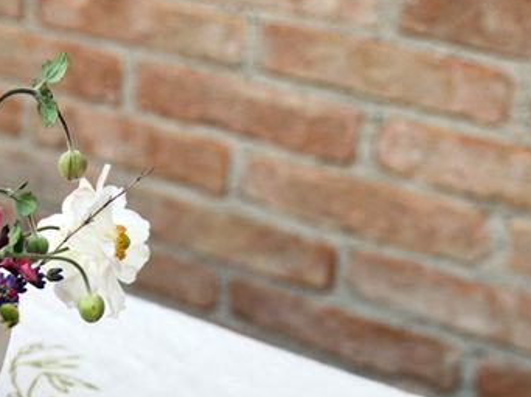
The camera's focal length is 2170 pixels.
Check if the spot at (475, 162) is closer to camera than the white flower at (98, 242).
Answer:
Nope
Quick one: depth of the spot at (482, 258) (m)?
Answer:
It's about 1.936 m away.
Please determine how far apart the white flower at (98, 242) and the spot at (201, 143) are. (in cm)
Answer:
Estimated: 98.4 cm.
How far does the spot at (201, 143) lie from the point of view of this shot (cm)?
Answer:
It's about 211.1 cm away.
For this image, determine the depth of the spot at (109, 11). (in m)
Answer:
About 2.139 m from the camera.
